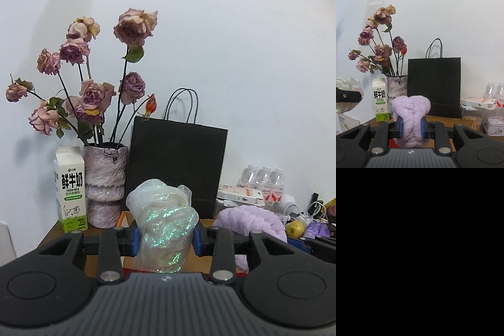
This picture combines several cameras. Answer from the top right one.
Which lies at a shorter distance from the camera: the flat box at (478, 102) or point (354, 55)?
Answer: the flat box at (478, 102)
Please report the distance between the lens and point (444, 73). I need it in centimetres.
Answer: 47.8 cm
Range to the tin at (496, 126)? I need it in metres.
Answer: 0.385 m
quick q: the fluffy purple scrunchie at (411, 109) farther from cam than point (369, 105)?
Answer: no
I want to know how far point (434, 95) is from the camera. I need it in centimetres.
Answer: 50.5 cm
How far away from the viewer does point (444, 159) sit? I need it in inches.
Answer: 1.8 in
